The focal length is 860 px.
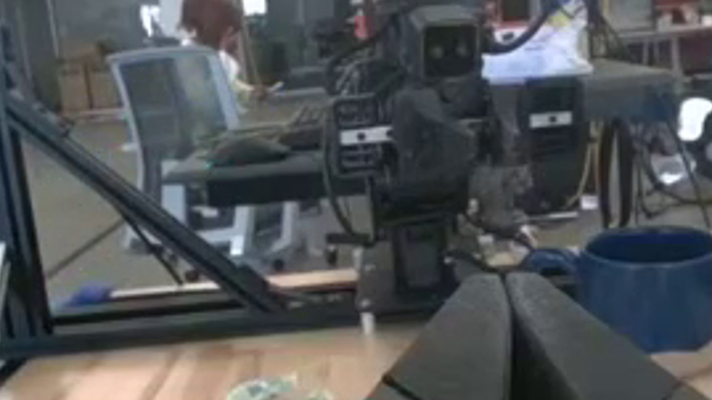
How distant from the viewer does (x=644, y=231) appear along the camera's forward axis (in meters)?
0.647

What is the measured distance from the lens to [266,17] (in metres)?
4.209

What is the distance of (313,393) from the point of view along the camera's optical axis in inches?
24.40

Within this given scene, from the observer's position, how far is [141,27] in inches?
168.54

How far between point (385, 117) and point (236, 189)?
0.674 metres

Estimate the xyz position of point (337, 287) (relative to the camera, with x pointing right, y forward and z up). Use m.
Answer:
(-0.016, 0.820, -0.082)

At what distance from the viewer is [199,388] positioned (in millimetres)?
659

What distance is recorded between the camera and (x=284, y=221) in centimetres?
135.8

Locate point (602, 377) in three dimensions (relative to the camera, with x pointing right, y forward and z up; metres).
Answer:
(0.022, 0.075, -0.016)

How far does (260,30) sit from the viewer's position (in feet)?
13.832

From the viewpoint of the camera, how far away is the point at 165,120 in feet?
8.334

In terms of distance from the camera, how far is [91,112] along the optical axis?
426.4 cm

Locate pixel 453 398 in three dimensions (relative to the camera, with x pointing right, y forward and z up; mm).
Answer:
(8, 72, -16)
